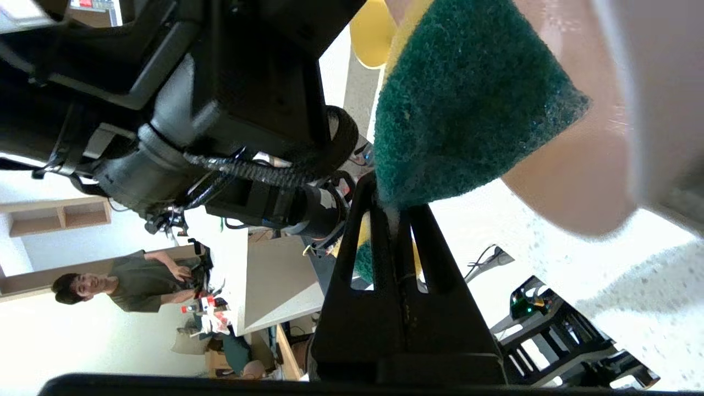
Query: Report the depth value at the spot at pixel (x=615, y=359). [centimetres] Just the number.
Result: 88.8
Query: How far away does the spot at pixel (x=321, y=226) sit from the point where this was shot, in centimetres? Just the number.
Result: 57.5
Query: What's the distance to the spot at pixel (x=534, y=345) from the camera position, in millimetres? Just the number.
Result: 896
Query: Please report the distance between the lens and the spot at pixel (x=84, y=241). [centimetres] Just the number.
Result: 414.9
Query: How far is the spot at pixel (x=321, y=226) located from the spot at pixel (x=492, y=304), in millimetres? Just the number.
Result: 776
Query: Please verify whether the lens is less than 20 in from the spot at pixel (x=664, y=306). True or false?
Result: True
